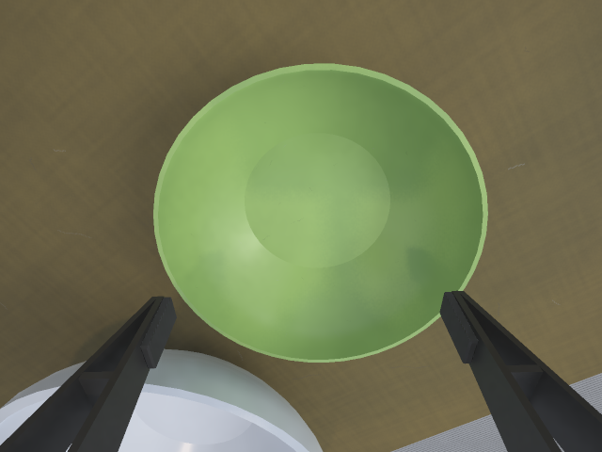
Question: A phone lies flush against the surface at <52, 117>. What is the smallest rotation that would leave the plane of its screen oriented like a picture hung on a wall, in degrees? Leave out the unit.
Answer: 90

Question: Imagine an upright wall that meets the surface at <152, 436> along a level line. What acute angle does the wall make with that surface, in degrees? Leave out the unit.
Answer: 54

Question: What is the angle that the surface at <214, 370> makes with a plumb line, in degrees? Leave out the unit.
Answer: 28

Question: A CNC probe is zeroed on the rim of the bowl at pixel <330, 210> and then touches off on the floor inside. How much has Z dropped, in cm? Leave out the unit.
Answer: 3.4

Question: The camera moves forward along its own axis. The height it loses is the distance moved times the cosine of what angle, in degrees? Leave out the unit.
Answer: 26

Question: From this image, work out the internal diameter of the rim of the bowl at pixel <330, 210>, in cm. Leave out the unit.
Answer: 11.6

